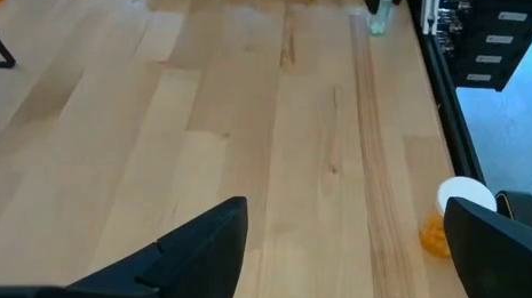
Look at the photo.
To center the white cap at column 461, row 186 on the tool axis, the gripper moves 10.9cm to the right and 6.8cm down.
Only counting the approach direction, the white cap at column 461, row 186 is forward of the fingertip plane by 17.1cm.
